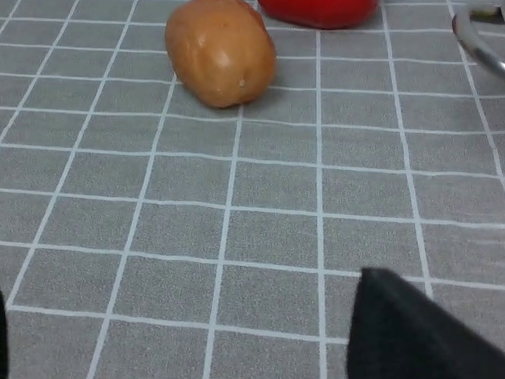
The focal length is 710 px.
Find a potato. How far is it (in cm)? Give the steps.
Position in the image: (219, 42)
Opposite edges: (174, 71), (266, 29)
Span in pixels = √((266 − 174)² + (71 − 29)²) = 101 px
Real span ≈ 5.7 cm
Depth = focal length × real span ÷ span in pixels = 710 × 5.7 ÷ 101 = 40.1 cm
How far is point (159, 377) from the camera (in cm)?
27.0
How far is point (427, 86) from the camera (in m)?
0.42
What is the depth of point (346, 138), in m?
0.38
